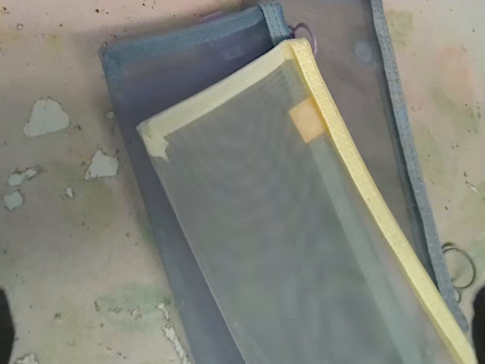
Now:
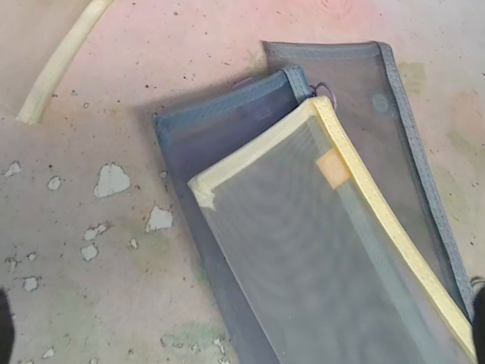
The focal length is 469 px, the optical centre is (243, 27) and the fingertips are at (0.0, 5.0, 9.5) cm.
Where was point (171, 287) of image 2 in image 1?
[111, 244]
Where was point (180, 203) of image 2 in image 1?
[127, 149]
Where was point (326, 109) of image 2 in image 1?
[304, 54]
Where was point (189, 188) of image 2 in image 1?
[138, 134]
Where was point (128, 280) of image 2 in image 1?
[59, 234]
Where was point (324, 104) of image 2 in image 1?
[303, 48]
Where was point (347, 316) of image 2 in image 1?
[310, 281]
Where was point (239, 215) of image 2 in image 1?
[197, 165]
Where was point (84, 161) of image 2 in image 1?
[13, 93]
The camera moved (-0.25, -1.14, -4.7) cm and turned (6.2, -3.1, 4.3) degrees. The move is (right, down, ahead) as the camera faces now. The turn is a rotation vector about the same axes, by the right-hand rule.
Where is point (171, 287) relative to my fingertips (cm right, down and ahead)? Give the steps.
In image 1: (111, 244)
Lens distortion: small, but non-square pixels can throw off triangulation
Depth ≈ 26.3 cm
Right of the camera ≈ -4.0 cm
Down from the camera ≈ 13.6 cm
Offset = (right, down, depth) - fingertips = (-4.0, 13.6, 26.3) - (0.0, 5.0, 9.5) = (-4.0, 8.6, 16.8) cm
Between the fingers? no
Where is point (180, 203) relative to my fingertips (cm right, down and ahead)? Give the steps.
In image 1: (127, 149)
Lens distortion: small
Corrected for the turn = (127, 149) rotated by (-6.2, 3.1, -4.3) degrees = (162, 211)
Disparity in x = 162 - 180 = -18 px
Pixels from centre = 162 - 243 = -81 px
Depth = (focal length * move right - pixels from centre * move ahead) / disparity = (469 * (-0.25) - (-81) * (-4.7)) / (-18) = (-117.25 - 380.7) / (-18) = -497.95 / (-18) = 27.7 cm
Right of the camera ≈ -3.7 cm
Down from the camera ≈ 9.7 cm
Offset = (right, down, depth) - fingertips = (-3.7, 9.7, 27.7) - (0.0, 5.0, 9.5) = (-3.7, 4.7, 18.2) cm
Between the fingers? no
